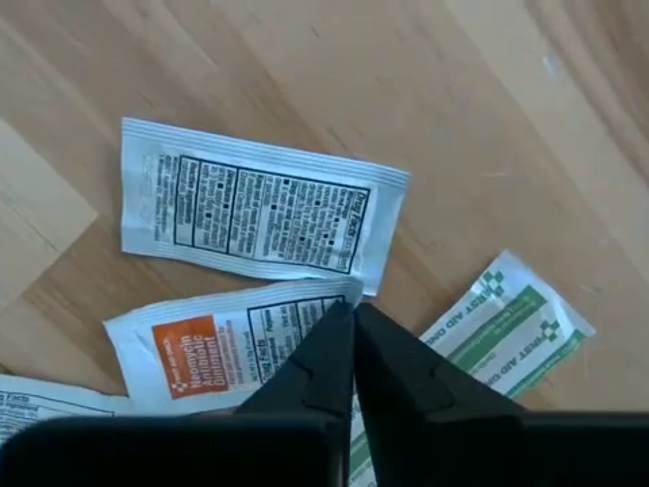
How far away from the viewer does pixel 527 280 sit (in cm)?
10.2

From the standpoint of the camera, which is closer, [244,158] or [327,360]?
[327,360]

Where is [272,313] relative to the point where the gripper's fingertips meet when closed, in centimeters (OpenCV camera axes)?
(-2.0, -0.2, -0.4)

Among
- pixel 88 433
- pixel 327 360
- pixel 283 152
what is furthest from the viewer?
pixel 283 152

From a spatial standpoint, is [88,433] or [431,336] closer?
[88,433]

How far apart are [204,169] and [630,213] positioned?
9.5 cm

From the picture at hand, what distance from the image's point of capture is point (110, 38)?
0.089m

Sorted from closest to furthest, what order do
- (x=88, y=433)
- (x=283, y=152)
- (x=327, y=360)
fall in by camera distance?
(x=88, y=433) < (x=327, y=360) < (x=283, y=152)

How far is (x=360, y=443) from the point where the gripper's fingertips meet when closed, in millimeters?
34

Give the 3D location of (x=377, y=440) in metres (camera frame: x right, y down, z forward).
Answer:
(0.010, 0.036, 0.080)

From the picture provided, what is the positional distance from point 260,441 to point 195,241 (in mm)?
71

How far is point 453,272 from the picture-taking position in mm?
103

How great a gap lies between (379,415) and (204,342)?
1.95 inches

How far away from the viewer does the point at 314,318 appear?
10.5 centimetres

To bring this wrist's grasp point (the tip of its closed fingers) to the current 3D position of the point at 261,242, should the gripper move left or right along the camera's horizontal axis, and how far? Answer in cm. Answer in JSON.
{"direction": "left", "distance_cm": 2.2}

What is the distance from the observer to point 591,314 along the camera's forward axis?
0.105 m

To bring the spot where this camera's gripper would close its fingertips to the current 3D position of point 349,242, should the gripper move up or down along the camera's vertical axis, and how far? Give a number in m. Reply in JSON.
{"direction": "up", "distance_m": 0.019}

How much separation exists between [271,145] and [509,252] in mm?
59

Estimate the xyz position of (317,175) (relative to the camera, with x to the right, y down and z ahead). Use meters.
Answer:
(-0.002, -0.015, 0.095)

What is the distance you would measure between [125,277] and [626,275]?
0.386 feet

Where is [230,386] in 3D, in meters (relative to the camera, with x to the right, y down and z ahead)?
(-0.024, 0.036, 0.112)

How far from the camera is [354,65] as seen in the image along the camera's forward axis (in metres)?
0.091

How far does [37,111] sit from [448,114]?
8.9 cm

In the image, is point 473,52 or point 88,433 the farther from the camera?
point 473,52

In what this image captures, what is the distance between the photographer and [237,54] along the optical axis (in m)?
0.090

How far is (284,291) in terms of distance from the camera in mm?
103

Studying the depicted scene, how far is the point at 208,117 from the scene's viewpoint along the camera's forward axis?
0.094 metres
